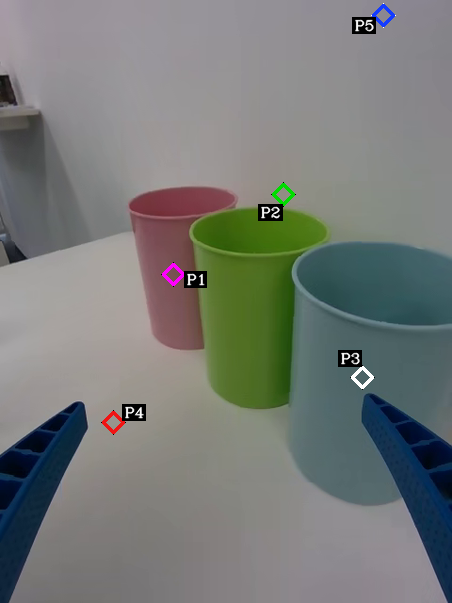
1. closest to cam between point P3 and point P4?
point P3
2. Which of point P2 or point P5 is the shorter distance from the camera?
point P5
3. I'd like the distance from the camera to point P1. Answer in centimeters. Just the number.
52.3
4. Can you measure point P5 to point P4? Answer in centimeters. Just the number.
57.6
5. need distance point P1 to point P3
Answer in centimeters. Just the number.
30.9
